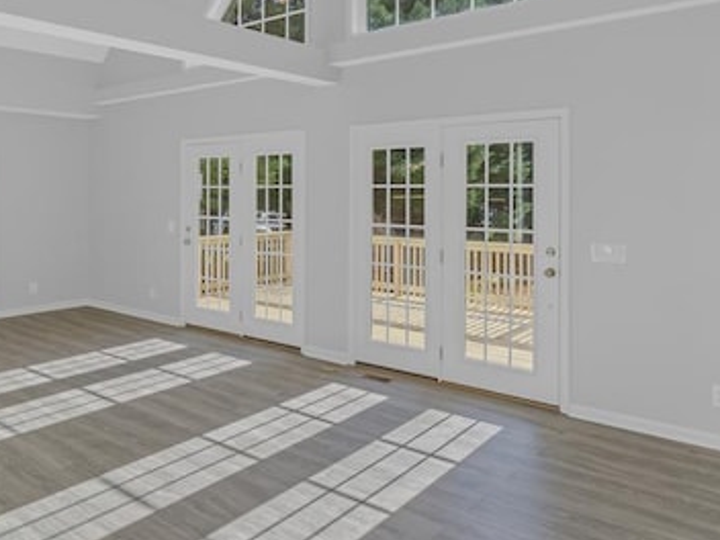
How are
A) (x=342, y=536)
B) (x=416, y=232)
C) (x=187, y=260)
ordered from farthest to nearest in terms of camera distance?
(x=187, y=260)
(x=416, y=232)
(x=342, y=536)

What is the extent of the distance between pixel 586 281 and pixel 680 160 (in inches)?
37.2

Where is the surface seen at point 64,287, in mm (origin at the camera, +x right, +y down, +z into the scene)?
(-3717, 194, 7962)

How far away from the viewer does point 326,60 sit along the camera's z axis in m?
5.11

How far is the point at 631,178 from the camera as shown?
383 centimetres

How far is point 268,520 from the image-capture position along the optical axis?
116 inches

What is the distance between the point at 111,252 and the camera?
774 centimetres

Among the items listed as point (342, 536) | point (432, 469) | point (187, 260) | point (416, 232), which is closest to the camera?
point (342, 536)

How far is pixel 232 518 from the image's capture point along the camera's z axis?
9.73 feet

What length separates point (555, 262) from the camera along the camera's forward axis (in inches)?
165

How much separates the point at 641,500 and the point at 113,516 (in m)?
2.47

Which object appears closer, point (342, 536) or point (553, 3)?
point (342, 536)

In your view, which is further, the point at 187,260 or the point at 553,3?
the point at 187,260

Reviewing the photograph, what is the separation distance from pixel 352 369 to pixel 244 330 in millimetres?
1517

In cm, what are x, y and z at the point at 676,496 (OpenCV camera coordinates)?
(154, 108, 315)

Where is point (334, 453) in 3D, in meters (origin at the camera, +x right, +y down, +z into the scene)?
(-0.14, 1.02, 3.66)

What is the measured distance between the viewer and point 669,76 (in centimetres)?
362

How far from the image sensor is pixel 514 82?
424 centimetres

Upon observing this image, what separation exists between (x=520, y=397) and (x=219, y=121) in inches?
154

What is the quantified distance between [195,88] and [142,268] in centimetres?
228

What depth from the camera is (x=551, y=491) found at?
319 centimetres

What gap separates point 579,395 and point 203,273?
4082mm

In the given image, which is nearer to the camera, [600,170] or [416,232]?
[600,170]
